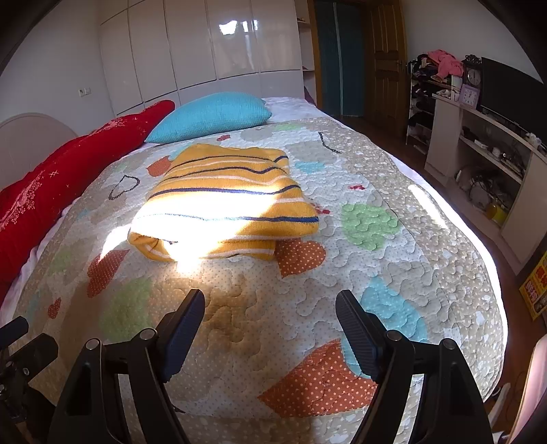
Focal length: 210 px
depth excess of the point at (327, 69) over the point at (111, 330): 2.063 m
real distance the point at (350, 385) to the point at (125, 166): 0.783 m
the point at (350, 385) camera depth: 0.126 m
estimated depth of the point at (313, 392): 0.127 m
the point at (128, 117) depth beyond the point at (171, 154): 0.233 m
